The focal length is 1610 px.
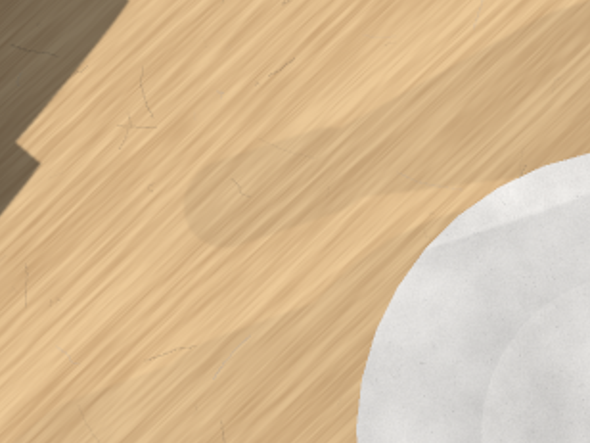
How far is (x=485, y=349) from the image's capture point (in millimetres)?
651

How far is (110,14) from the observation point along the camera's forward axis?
2.408ft

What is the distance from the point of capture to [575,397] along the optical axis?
640 mm

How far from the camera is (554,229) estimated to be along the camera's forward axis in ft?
2.130

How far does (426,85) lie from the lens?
0.690 metres
